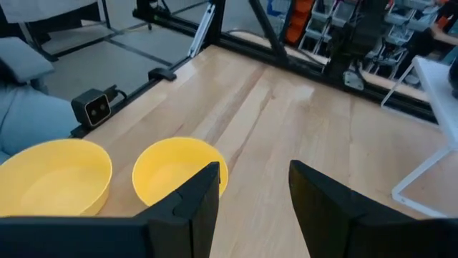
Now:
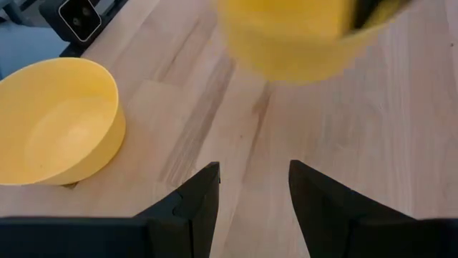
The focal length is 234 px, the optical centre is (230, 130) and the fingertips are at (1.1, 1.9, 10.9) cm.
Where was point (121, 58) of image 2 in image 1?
[116, 142]
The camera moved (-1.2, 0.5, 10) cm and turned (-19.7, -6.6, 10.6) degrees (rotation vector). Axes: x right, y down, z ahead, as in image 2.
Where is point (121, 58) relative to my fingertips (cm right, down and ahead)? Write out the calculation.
In image 1: (116, 142)
Lens distortion: small
Corrected for the turn = (116, 142) rotated by (19.7, 6.6, -10.6) degrees = (142, 80)
Shift in y = 80 − 58 = 22 px
Pixels from centre = 80 − 130 = -50 px
Depth = (focal length × move down − pixels from centre × move ahead) / shift = (234 × 0.5 − (-50) × 10) / 22 = (117 − (-500)) / 22 = 617 / 22 = 28.0 cm
Right of the camera ≈ -13.2 cm
Down from the camera ≈ -8.8 cm
Offset = (right, down, depth) − fingertips = (-13.2, -8.8, 28.0) − (1.1, 1.9, 10.9) = (-14.3, -10.7, 17.1) cm
Is that point where the fingertips would close? no
